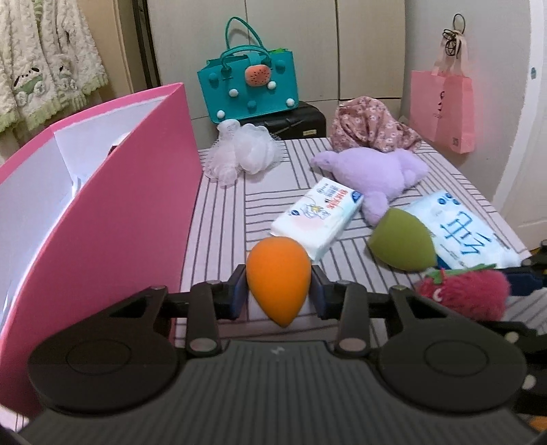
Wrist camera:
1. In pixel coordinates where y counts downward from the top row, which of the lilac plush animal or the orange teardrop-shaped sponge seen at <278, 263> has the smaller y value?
the lilac plush animal
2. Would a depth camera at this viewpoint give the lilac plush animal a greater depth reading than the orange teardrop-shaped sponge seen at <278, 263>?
yes
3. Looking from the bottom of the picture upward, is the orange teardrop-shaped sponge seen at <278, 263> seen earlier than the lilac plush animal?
yes
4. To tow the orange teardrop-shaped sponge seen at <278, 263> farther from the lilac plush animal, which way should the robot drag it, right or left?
left
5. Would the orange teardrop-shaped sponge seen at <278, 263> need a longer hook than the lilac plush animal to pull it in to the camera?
no
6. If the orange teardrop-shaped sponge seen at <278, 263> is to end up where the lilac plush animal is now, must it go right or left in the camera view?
right
